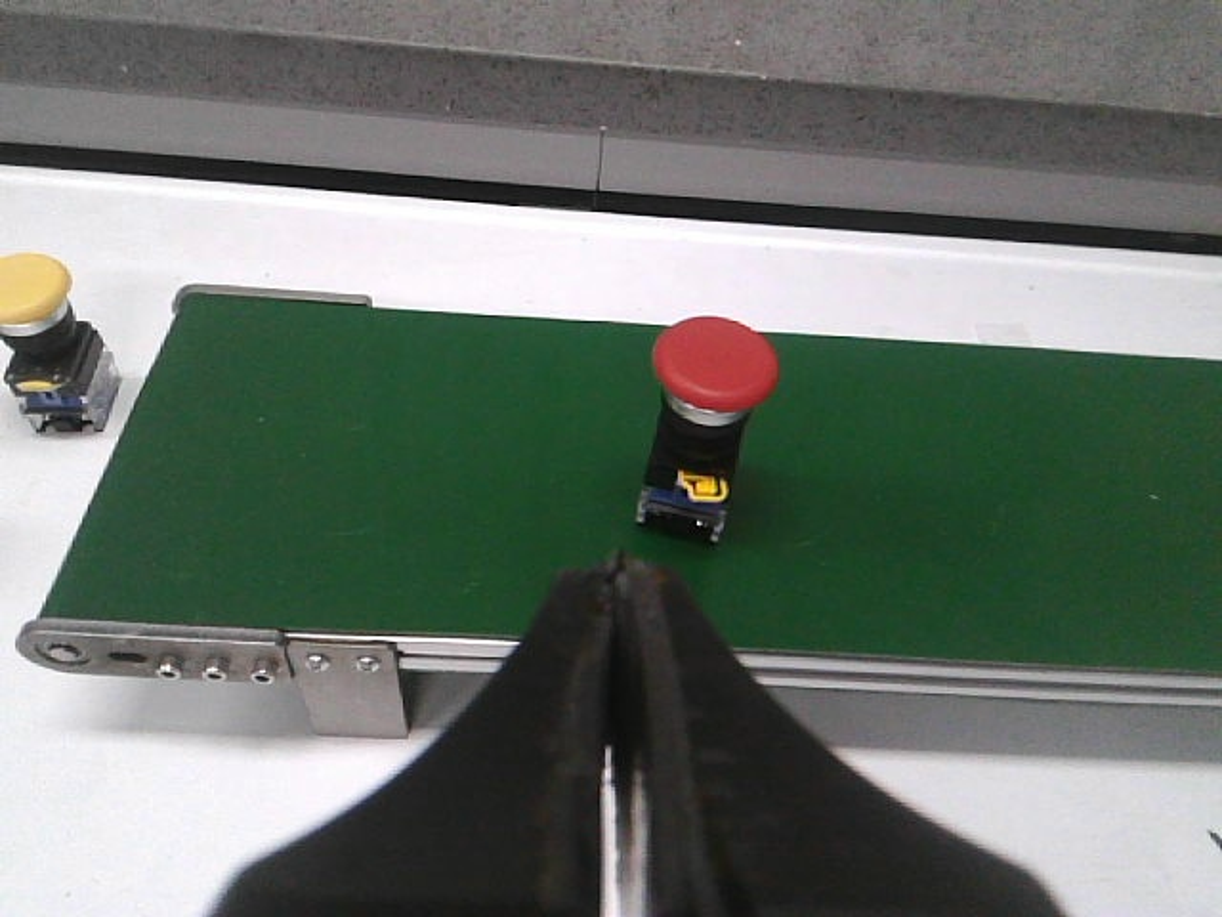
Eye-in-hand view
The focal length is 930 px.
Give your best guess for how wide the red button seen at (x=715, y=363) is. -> Maybe 3.8 cm.
